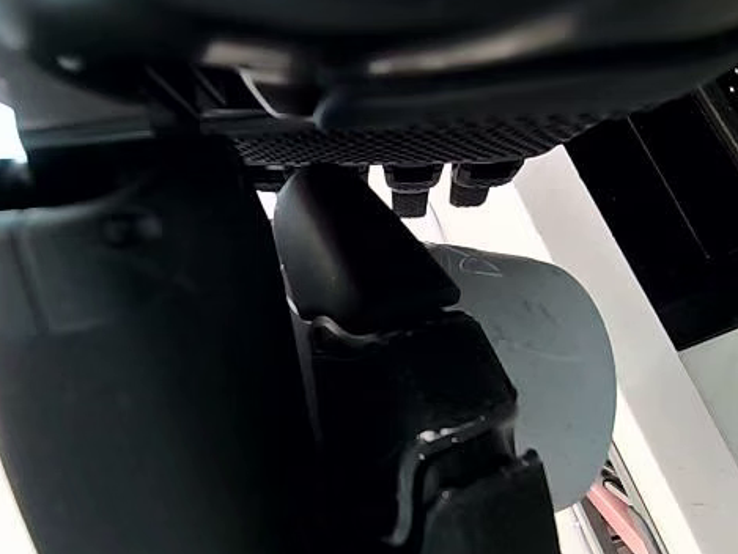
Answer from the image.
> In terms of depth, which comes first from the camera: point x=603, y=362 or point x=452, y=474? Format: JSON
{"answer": "point x=452, y=474"}
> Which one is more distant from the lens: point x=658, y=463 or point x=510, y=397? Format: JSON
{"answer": "point x=658, y=463"}
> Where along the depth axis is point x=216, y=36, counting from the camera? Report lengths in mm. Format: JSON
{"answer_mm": 46}
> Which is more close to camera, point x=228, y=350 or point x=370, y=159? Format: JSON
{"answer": "point x=228, y=350"}
